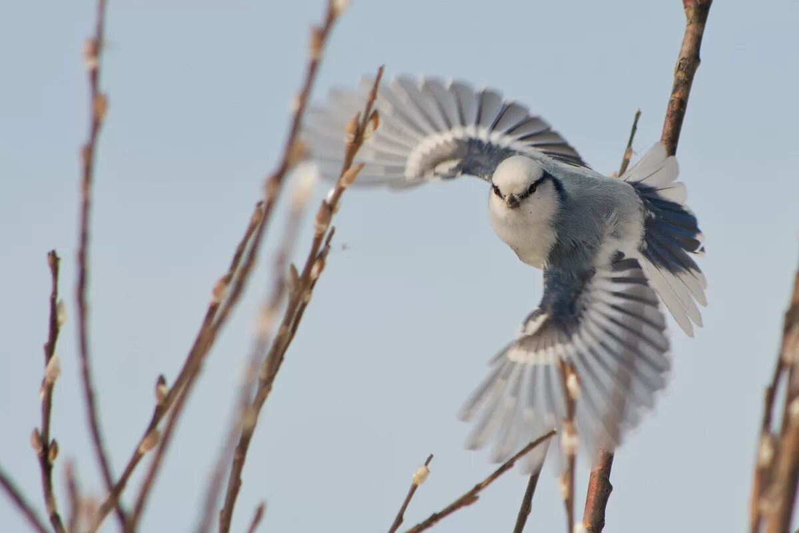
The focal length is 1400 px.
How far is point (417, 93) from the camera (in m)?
0.50
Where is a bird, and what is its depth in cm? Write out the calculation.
Pixel: (555, 238)
Edge pixels: (405, 75), (654, 398)
Apparent size = √((654 - 405)² + (398 - 75)²) = 408 px
Real size ≈ 12.5 cm
Depth = focal length · real size / apparent size = 1400 · 12.5 / 408 = 42.9 cm
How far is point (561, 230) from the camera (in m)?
0.43
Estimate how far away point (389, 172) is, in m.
0.50
